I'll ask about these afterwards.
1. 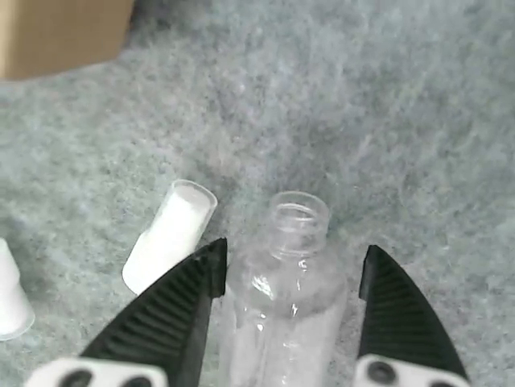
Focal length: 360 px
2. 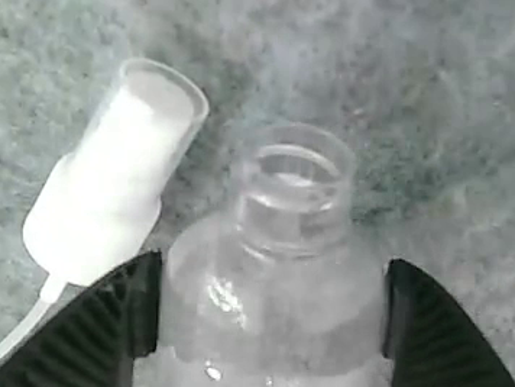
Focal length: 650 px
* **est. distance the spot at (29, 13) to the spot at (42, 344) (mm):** 61
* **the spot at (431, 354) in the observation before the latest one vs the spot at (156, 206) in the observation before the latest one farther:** spot at (156, 206) in the observation before the latest one
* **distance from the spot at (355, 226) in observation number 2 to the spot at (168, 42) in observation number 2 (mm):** 52
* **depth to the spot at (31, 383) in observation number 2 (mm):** 95
